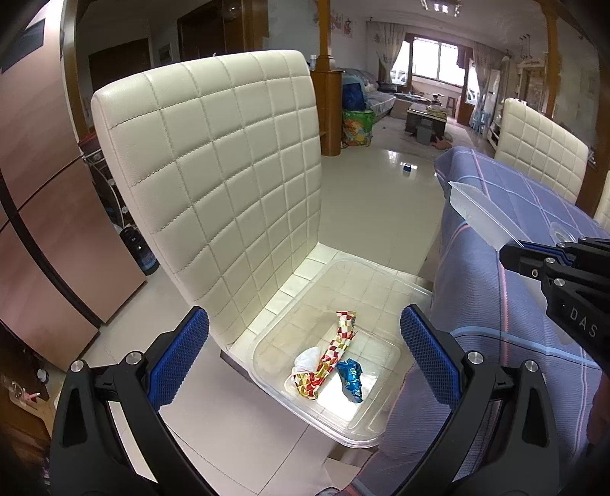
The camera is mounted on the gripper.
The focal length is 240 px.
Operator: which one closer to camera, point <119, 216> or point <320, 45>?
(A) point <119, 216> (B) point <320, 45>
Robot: (A)
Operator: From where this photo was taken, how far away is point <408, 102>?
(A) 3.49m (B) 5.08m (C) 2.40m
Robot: (A)
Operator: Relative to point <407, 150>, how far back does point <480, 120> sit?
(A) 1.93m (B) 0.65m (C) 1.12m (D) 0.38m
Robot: (C)
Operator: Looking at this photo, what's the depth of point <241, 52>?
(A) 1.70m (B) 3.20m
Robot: (A)
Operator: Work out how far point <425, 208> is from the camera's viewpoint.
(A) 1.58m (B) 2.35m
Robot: (A)
